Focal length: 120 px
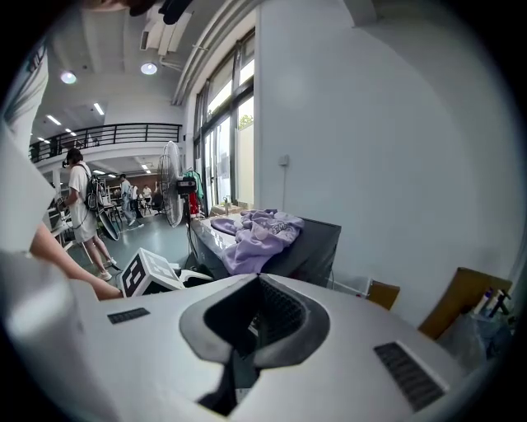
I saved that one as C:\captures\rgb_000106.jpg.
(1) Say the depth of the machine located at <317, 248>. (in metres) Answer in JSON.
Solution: {"value_m": 0.34}
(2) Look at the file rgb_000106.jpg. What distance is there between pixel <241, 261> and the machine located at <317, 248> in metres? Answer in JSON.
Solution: {"value_m": 0.22}
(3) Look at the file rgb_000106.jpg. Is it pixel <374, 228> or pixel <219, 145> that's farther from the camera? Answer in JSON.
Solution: {"value": "pixel <219, 145>"}
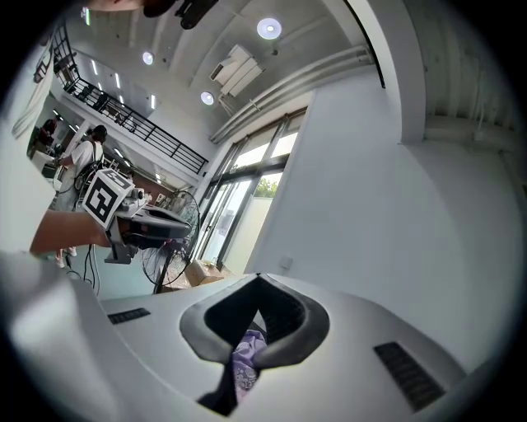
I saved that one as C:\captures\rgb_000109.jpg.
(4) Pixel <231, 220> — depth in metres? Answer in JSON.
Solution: {"value_m": 2.24}
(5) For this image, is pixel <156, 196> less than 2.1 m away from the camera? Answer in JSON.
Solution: {"value": false}
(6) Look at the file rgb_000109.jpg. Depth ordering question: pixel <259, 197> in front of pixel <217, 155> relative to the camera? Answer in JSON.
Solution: {"value": true}
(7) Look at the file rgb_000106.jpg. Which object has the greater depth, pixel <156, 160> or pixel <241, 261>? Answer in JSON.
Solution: {"value": "pixel <156, 160>"}
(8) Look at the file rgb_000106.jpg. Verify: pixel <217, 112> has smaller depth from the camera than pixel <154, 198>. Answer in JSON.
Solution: {"value": true}
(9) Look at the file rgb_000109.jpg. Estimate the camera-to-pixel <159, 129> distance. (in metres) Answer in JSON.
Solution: {"value_m": 3.05}
